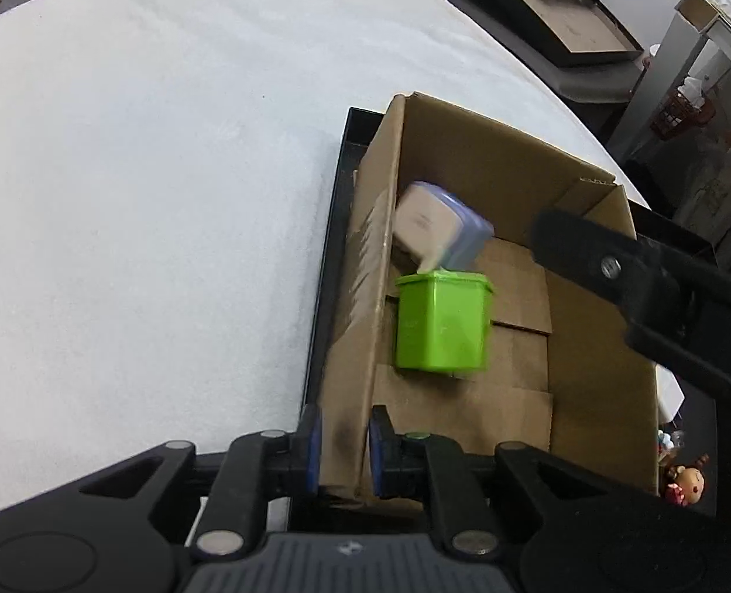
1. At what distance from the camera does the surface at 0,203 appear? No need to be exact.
About 9 in.
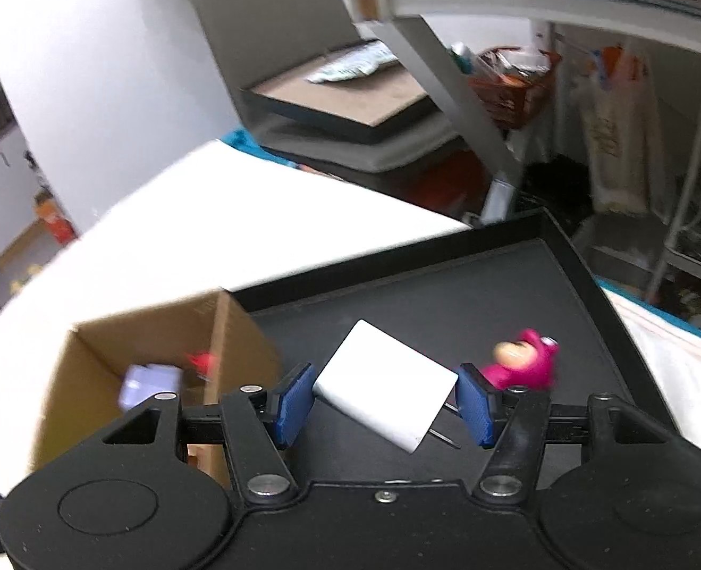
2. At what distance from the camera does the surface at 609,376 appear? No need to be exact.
About 9 in.
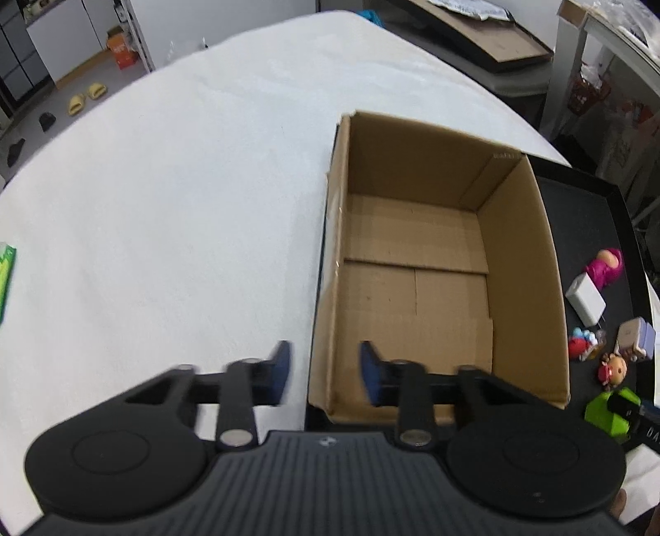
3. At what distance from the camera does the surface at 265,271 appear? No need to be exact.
About 10 in.
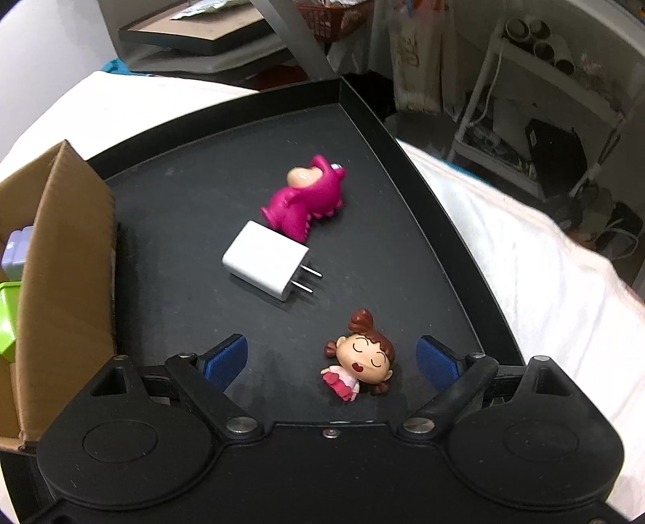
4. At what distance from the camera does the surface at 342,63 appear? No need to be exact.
About 22 in.
